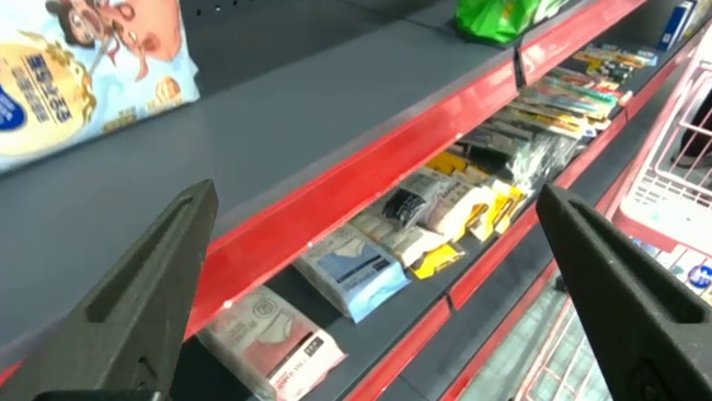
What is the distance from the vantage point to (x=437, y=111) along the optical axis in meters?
0.360

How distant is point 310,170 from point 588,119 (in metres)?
0.990

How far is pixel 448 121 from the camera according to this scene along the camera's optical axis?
14.71 inches

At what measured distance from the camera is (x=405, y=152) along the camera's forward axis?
342 millimetres

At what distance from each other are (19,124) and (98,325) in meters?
0.259

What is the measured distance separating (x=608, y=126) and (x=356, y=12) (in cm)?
82.7

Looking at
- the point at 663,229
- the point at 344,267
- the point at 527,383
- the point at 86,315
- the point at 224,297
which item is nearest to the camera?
the point at 86,315

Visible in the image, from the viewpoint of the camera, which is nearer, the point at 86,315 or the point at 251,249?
the point at 86,315

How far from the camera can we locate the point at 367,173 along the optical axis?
31.6 centimetres

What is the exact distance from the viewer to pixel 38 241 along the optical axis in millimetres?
237

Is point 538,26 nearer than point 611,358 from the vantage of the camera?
No

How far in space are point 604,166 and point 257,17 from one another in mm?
1294

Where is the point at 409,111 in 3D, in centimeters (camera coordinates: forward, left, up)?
(34.0, -4.2, 7.1)

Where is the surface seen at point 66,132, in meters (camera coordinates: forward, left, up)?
(0.287, 0.199, 0.047)

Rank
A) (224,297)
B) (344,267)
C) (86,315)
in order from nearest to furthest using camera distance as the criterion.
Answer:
(86,315) < (224,297) < (344,267)

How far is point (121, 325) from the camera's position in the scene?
0.259ft

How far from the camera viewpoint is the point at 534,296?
116.0cm

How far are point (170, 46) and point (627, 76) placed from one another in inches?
52.62

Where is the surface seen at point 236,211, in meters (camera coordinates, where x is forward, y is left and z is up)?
(0.250, 0.071, -0.007)

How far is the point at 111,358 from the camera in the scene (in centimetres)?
7.2

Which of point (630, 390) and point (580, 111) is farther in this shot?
point (580, 111)

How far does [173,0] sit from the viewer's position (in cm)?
29.1

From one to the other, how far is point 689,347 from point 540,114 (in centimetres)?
106.7
